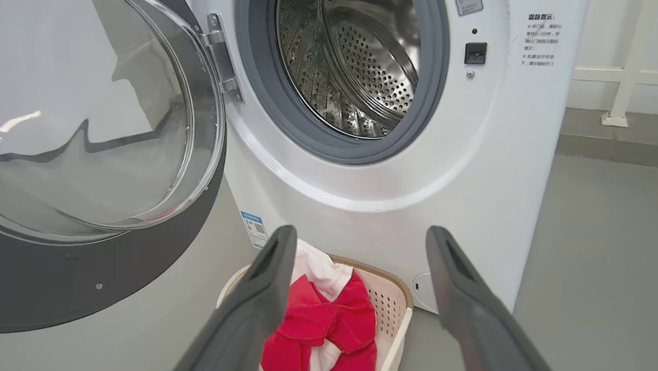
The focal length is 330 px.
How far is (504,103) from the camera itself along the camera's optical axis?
359mm

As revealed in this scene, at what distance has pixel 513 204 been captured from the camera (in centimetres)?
40.6

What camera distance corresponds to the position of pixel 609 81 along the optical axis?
1.03m

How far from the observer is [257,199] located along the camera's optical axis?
0.72 meters

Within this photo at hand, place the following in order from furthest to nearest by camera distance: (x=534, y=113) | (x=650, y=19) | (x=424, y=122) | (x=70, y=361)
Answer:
(x=650, y=19), (x=70, y=361), (x=424, y=122), (x=534, y=113)

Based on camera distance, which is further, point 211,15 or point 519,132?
point 211,15

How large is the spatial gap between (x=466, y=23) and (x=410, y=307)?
381 mm

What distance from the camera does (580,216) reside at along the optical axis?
2.606 feet

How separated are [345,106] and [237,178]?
0.34 m

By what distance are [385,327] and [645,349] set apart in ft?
1.46

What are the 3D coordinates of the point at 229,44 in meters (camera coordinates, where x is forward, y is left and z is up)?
(0.572, 0.165, 0.233)

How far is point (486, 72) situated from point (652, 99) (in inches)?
44.98

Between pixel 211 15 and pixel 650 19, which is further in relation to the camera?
pixel 650 19

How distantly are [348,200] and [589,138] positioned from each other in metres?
0.91

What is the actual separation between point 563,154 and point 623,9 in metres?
0.45

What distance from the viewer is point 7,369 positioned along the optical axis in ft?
2.22

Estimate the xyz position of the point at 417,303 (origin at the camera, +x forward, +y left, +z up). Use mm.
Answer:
(607, -168, -227)

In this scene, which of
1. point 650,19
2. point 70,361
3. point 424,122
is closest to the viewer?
point 424,122

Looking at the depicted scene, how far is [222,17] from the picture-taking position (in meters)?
0.55

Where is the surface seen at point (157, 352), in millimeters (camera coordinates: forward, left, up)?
(660, 351, -340)

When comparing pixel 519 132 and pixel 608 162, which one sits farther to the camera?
pixel 608 162

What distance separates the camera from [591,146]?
3.268ft

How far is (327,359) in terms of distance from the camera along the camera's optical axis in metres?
0.51
